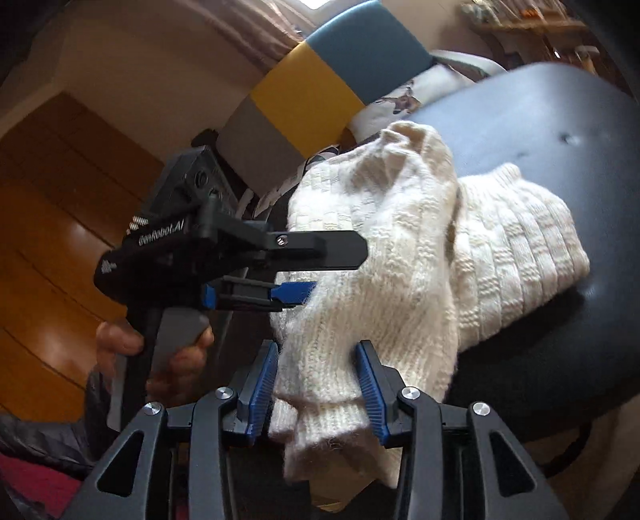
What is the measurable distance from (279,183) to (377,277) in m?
1.115

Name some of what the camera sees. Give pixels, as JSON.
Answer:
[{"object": "cream knit sweater", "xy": [420, 256]}]

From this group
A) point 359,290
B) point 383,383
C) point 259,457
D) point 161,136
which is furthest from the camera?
point 161,136

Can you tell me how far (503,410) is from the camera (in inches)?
4.68

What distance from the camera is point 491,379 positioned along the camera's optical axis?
13.8cm

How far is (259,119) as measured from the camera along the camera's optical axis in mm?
917

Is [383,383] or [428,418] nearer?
[428,418]

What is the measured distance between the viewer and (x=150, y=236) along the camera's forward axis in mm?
92

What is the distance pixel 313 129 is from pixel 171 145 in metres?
1.028

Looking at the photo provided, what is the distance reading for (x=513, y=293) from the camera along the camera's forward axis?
137 mm

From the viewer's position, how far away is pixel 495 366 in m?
0.141

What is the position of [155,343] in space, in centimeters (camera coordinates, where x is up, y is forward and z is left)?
(-3.4, 10.8, 8.5)

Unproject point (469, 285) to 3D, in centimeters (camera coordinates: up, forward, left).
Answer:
(-0.5, 15.9, -11.5)

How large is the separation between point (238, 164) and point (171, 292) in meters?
1.199

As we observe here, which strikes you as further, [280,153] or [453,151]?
[280,153]

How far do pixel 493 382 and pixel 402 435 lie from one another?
0.128m

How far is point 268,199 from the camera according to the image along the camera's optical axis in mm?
1022

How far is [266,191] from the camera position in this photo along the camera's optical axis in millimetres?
1178
